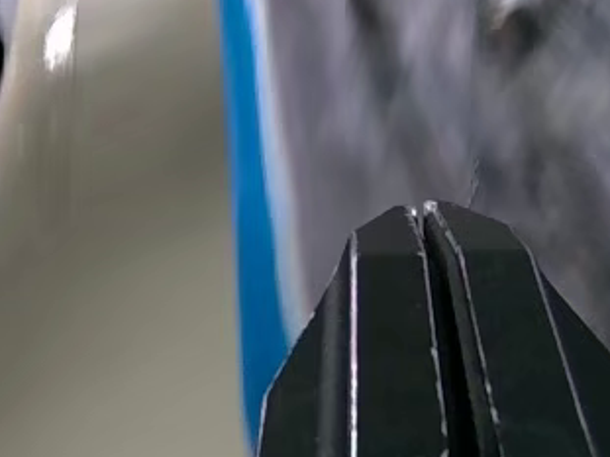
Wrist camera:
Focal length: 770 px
By what amount is point [20, 122] deeper than point [579, 118]? [centimetres]
11.8

I want to know how far point [59, 236] is from the camera. [centimetres]
21.3

From this vantage point, how far off is point [6, 177]? [centimetres]
24.6

At what distance from the camera does point [26, 110] appear? [centimetres]
27.1

